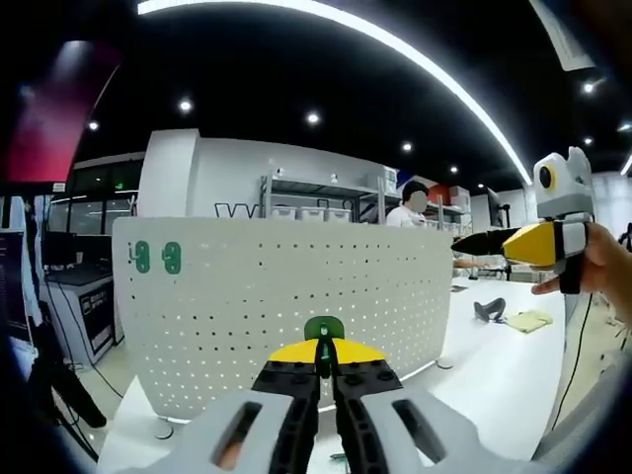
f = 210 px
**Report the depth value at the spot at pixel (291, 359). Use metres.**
roughly 0.08 m

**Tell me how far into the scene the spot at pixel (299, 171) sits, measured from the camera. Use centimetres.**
roughly 294 cm

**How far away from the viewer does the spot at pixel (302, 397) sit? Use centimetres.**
roughly 6 cm

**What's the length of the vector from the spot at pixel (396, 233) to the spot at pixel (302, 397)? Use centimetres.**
roughly 37 cm

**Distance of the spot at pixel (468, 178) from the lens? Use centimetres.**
roughly 407 cm

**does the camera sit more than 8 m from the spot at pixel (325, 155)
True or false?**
false

